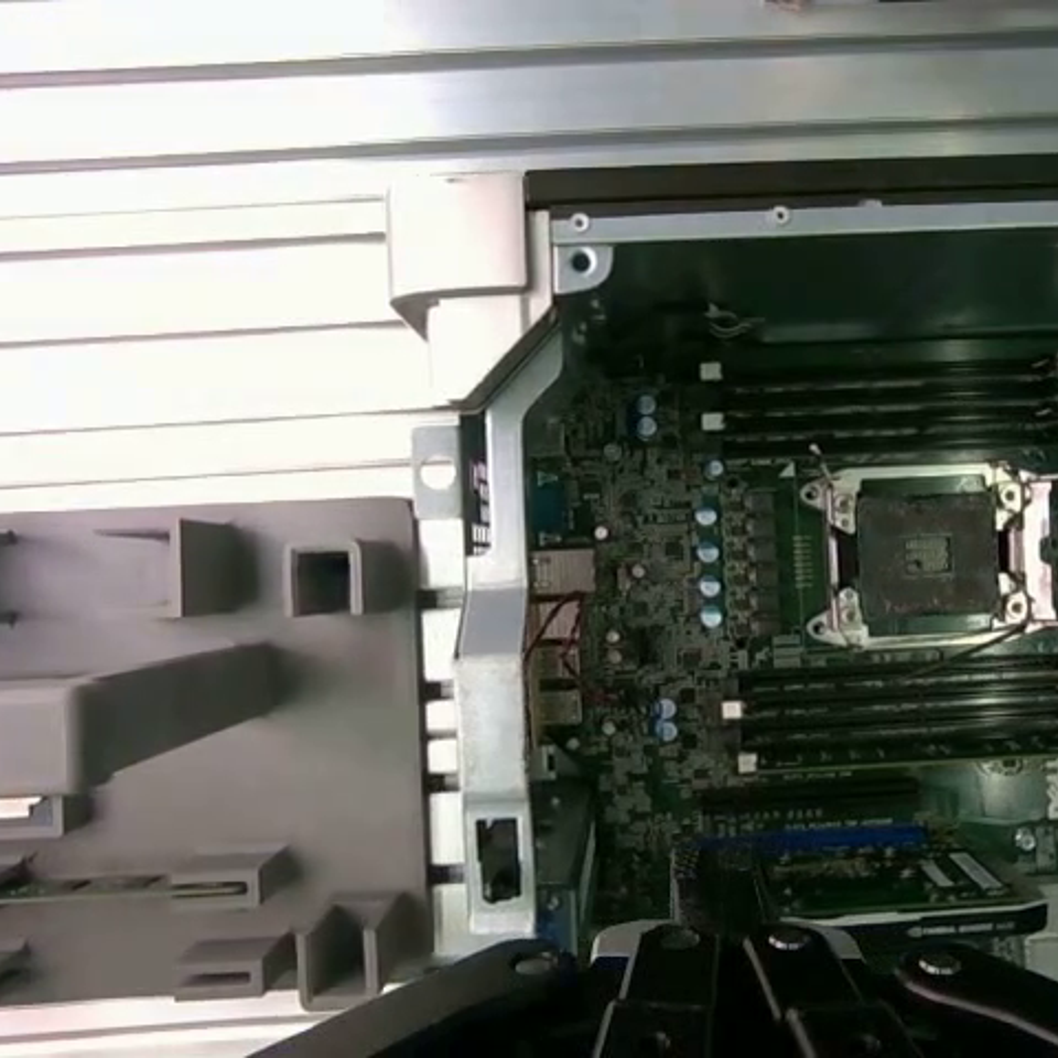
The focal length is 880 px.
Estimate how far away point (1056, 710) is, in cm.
35.9
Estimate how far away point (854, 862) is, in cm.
33.1
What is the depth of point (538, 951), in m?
0.11
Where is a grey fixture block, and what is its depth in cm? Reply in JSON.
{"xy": [56, 739], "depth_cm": 23.2}
